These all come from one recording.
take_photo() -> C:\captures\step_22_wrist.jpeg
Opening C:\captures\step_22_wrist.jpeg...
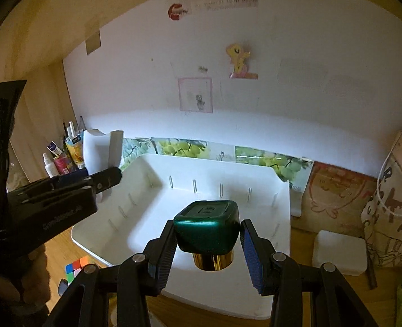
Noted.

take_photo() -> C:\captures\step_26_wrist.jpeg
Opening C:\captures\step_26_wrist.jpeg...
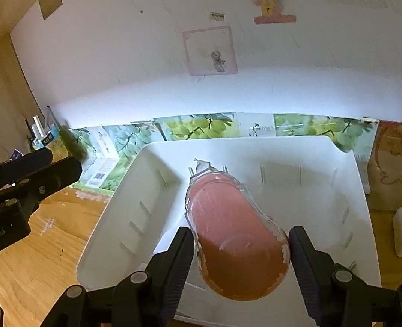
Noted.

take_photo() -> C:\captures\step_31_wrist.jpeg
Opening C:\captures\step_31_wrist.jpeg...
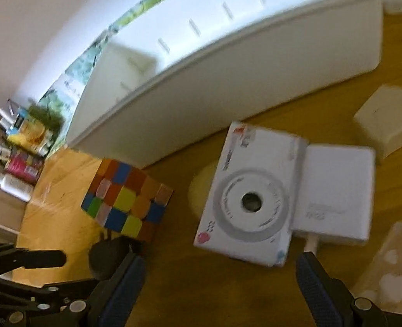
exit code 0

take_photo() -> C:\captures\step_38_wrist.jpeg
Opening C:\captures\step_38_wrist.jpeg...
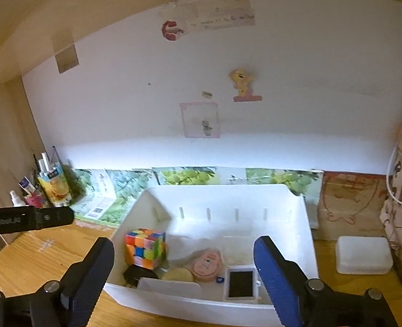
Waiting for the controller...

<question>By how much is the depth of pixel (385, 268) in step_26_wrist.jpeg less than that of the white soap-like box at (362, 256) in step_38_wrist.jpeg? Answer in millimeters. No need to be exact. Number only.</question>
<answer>58</answer>
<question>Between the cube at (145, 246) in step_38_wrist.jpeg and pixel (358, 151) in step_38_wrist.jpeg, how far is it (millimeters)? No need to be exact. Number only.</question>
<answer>420</answer>
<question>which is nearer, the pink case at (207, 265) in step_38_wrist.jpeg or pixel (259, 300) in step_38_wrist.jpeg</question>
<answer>pixel (259, 300) in step_38_wrist.jpeg</answer>
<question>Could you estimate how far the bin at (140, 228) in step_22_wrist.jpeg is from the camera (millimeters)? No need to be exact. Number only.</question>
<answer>338</answer>
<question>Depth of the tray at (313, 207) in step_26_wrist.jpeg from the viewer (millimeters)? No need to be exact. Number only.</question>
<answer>323</answer>
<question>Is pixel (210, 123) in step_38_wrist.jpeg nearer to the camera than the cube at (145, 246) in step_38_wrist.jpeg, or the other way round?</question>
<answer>cube at (145, 246) in step_38_wrist.jpeg</answer>
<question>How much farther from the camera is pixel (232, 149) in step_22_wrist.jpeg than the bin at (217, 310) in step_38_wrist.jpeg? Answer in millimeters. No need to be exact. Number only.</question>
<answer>133</answer>
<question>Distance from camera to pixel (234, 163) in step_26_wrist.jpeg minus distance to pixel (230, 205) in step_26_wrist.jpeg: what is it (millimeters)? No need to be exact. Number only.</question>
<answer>263</answer>
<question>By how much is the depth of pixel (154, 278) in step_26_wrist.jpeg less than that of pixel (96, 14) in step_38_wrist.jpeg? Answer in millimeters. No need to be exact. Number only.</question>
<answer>224</answer>
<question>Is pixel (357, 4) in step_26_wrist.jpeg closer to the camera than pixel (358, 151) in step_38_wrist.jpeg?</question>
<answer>yes</answer>
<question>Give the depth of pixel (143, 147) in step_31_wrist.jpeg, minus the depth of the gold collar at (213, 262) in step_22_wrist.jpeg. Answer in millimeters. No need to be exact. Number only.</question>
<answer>152</answer>
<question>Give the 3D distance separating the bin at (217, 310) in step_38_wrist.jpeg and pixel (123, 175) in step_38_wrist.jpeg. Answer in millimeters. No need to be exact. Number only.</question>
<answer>422</answer>
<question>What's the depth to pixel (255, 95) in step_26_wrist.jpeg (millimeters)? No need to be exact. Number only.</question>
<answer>334</answer>
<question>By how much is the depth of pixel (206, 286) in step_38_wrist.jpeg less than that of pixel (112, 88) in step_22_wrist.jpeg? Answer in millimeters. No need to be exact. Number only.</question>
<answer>81</answer>
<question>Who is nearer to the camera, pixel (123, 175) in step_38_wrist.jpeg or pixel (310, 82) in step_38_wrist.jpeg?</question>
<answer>pixel (310, 82) in step_38_wrist.jpeg</answer>
